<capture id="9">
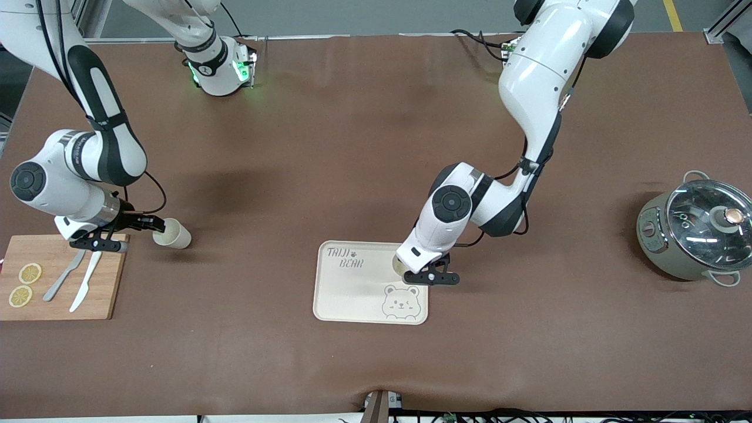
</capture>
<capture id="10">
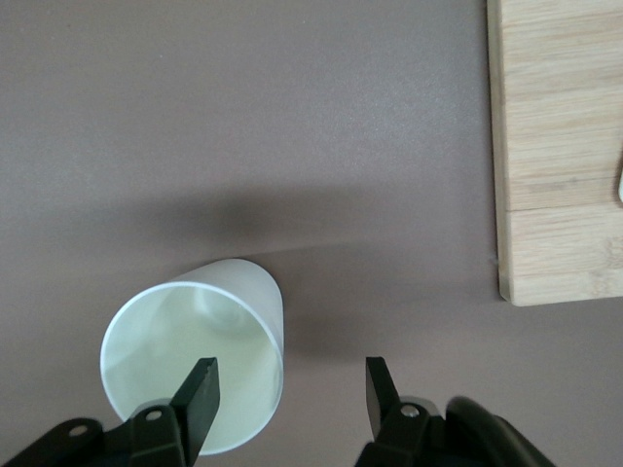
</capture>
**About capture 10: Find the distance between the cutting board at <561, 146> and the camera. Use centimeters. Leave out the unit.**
19.4

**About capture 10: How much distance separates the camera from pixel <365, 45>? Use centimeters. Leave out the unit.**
20.2

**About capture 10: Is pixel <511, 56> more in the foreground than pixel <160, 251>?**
yes

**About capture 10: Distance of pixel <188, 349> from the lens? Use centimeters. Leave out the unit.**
20.6

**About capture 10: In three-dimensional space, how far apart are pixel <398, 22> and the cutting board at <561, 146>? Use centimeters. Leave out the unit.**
10.7

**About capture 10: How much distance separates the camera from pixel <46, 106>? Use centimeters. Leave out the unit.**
21.3

